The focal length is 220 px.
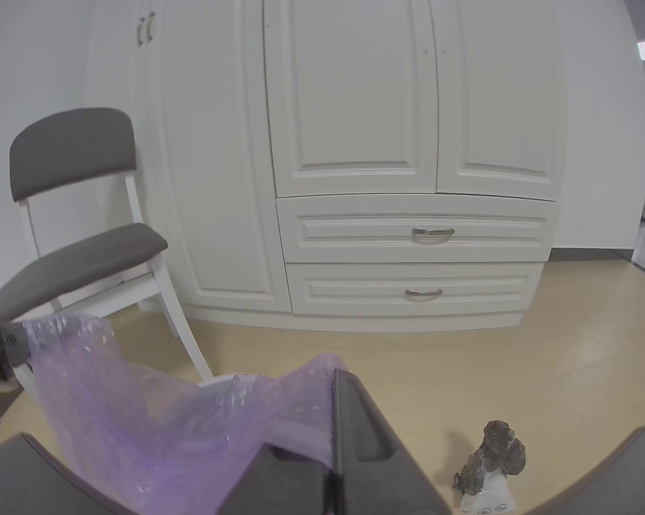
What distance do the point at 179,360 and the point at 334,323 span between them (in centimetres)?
52.9

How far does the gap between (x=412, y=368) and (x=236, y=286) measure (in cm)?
58.7

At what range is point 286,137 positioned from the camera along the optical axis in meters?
0.50

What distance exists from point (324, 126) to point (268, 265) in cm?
40.4

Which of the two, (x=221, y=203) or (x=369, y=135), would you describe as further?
(x=221, y=203)

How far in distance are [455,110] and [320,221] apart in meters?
0.43

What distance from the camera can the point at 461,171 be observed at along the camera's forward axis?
466 mm

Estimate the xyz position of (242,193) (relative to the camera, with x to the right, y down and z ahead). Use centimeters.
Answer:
(-21.2, -16.9, 57.2)

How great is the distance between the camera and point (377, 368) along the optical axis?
1.888 ft

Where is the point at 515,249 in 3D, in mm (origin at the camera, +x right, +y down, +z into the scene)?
(537, -23, 506)

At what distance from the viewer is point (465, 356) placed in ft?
1.84

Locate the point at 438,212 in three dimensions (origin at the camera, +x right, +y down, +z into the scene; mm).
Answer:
(285, -110, 509)

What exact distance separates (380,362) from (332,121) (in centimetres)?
64.1

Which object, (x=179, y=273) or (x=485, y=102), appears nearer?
(x=485, y=102)

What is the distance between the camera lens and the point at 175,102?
484 mm

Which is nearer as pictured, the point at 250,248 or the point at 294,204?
the point at 294,204

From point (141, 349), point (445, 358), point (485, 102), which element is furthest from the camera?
point (141, 349)

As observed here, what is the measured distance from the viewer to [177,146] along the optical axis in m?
0.54

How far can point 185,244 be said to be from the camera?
26.29 inches

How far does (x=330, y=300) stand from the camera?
668 mm

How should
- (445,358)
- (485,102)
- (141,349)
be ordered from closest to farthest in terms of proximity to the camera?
(485,102), (445,358), (141,349)

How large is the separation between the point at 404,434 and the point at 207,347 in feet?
2.10

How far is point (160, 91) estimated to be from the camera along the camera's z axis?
18.58 inches
